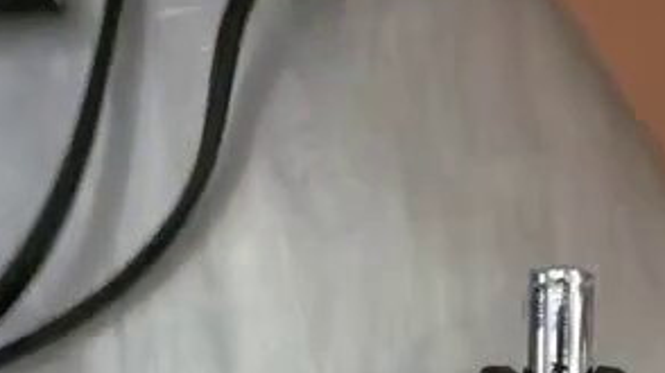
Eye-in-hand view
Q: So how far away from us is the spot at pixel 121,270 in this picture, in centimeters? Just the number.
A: 14.5
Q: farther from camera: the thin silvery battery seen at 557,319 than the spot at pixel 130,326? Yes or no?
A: No
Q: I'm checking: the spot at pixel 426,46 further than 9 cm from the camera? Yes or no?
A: Yes
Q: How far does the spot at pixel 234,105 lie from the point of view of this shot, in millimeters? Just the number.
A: 160
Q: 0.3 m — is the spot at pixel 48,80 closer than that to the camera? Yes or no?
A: Yes
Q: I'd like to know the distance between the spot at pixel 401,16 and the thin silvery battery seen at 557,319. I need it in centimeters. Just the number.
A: 9.0
